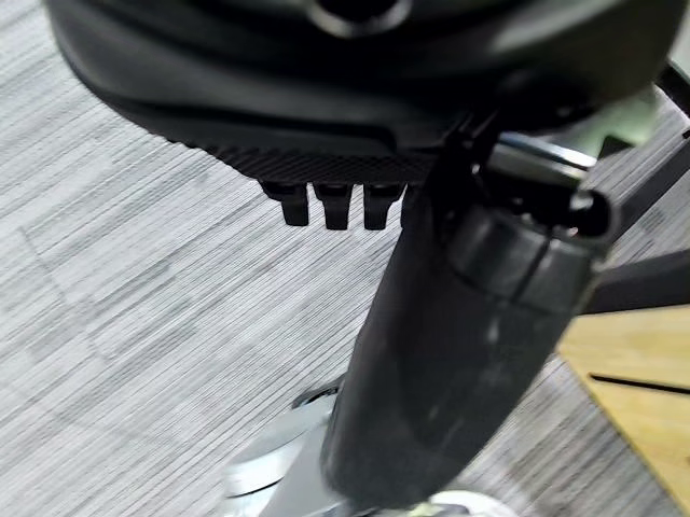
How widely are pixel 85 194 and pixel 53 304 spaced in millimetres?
227

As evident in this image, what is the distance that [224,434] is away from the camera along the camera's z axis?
57.5 cm

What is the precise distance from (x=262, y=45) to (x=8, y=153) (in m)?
1.015

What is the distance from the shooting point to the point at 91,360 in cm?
59.2

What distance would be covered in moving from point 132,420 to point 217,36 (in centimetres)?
71.9

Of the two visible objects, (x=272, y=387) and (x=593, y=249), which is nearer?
(x=593, y=249)

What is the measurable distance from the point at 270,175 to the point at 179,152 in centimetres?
74.7

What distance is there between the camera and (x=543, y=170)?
0.173 ft

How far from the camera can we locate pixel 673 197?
2.313 feet

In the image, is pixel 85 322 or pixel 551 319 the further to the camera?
pixel 85 322

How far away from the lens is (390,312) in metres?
0.070

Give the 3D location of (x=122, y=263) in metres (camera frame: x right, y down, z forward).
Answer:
(-0.466, -0.018, 0.634)

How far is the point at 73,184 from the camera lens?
26.40 inches

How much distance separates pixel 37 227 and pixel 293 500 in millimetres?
803

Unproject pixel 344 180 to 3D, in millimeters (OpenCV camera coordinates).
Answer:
(-4, -23, 82)

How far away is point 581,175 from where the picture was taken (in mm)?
52

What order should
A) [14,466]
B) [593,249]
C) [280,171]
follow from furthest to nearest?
1. [14,466]
2. [280,171]
3. [593,249]

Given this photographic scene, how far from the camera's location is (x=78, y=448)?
560mm

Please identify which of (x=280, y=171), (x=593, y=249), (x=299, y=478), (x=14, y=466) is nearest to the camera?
(x=593, y=249)

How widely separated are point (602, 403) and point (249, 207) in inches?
28.11

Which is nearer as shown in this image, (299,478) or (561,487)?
(299,478)

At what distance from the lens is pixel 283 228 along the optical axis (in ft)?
2.163

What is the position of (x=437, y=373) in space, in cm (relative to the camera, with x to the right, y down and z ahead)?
(1.4, 1.9, 6.3)
